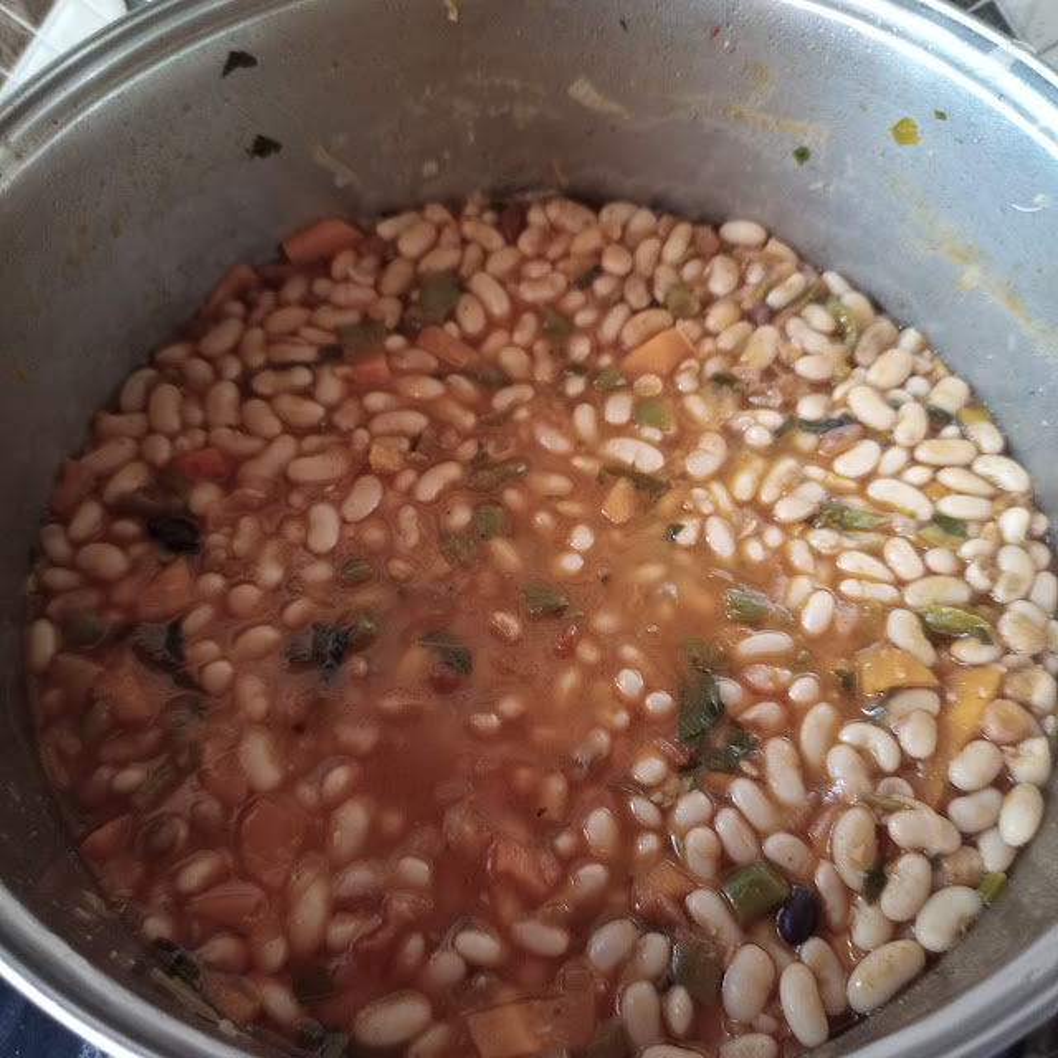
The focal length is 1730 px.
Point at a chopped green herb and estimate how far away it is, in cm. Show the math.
Location: (698, 708)
Endpoints: (693, 752), (703, 670)
Size in the image = √((703 − 693)² + (752 − 670)²) = 83 px
Actual size ≈ 1.8 cm
Depth = focal length × actual size / size in the image = 1730 × 1.8 / 83 = 37.5 cm
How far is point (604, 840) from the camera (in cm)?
35.7
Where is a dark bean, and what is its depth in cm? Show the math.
Location: (797, 916)
Endpoints: (791, 943), (804, 886)
Size in the image = √((804 − 791)² + (943 − 886)²) = 58 px
Actual size ≈ 1.2 cm
Depth = focal length × actual size / size in the image = 1730 × 1.2 / 58 = 35.8 cm
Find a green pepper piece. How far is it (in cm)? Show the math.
Location: (754, 890)
Endpoints: (724, 895), (789, 883)
Size in the image = √((789 − 724)² + (895 − 883)²) = 66 px
Actual size ≈ 1.3 cm
Depth = focal length × actual size / size in the image = 1730 × 1.3 / 66 = 34.1 cm
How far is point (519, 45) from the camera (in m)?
0.42
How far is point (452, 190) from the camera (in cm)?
45.0
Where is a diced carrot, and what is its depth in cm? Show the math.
Location: (957, 723)
Endpoints: (924, 800), (982, 667)
Size in the image = √((982 − 924)² + (800 − 667)²) = 145 px
Actual size ≈ 3.1 cm
Depth = focal length × actual size / size in the image = 1730 × 3.1 / 145 = 37.0 cm
